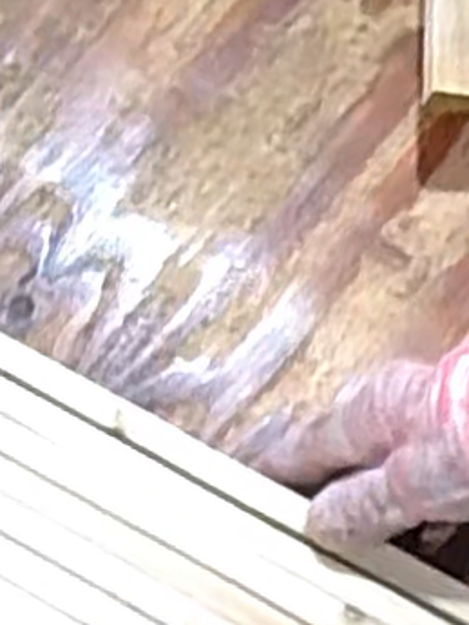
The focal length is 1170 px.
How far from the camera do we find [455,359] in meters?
0.470

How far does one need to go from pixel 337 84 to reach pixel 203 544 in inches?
10.13

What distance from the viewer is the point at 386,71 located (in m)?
0.620

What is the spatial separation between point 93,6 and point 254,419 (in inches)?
9.58

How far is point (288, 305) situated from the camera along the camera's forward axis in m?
0.575

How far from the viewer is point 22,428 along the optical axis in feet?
1.664

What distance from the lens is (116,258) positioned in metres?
0.580

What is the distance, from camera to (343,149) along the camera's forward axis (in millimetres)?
602

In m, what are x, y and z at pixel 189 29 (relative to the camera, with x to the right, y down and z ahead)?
(-0.024, -0.149, 0.622)

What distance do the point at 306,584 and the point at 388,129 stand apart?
0.801ft

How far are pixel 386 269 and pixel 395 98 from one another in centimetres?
9.5

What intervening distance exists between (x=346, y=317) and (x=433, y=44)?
134 millimetres

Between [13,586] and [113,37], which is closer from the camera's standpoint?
[13,586]

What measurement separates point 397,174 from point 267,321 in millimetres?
102

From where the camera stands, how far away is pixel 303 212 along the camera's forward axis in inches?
23.29

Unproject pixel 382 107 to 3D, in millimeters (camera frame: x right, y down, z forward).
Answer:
(75, -105, 613)

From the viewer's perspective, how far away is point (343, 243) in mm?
588

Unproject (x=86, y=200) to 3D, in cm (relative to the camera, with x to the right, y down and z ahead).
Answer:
(-7.5, -5.7, 59.0)

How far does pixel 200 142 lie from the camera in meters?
0.603
